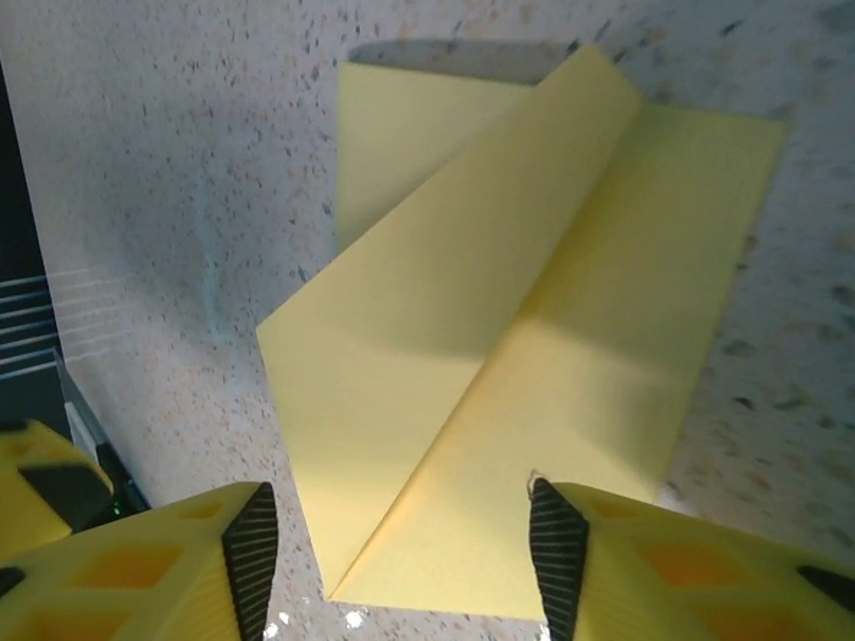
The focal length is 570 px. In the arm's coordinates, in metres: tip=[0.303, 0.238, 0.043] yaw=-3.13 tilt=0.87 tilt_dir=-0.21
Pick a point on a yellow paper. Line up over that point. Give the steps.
Yellow paper: at (510, 368)
Where the gripper would land: (535, 436)
Offset right in the image: about -0.007 m
Offset up in the image: about 0.013 m
Image right, in the arm's axes = (cos(yaw), sin(yaw)) = (cos(-3.13), sin(-3.13)) = (-1.000, -0.012)
Image up, in the arm's axes = (-sin(yaw), cos(yaw)) = (0.012, -1.000)
Move = offset right * image right + offset up * image up = -0.007 * (-1.000, -0.012) + 0.013 * (0.012, -1.000) = (0.007, -0.013) m
Goal = tip + move = (0.303, 0.238) + (0.007, -0.013) = (0.310, 0.225) m
Distance to move = sqrt(0.007^2 + (-0.013)^2) = 0.015 m
Lined up before moving (within 0.02 m)? 0.015 < 0.02, so yes
